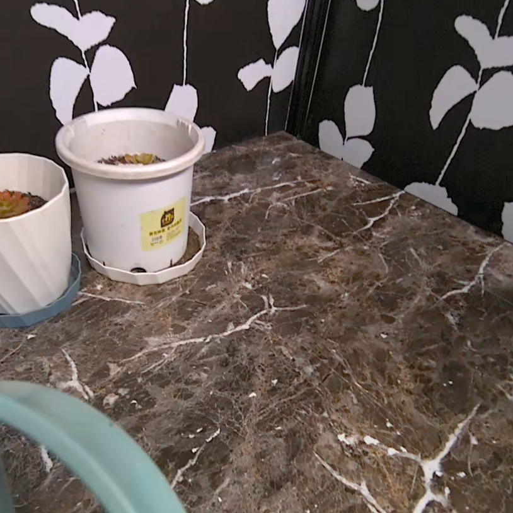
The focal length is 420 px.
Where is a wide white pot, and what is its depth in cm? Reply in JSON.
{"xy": [133, 199], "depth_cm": 45.5}
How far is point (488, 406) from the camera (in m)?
0.418
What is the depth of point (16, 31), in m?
0.548
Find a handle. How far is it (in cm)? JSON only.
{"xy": [125, 470], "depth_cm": 7.6}
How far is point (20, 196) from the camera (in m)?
0.455
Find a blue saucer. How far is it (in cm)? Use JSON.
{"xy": [4, 320], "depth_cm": 45.0}
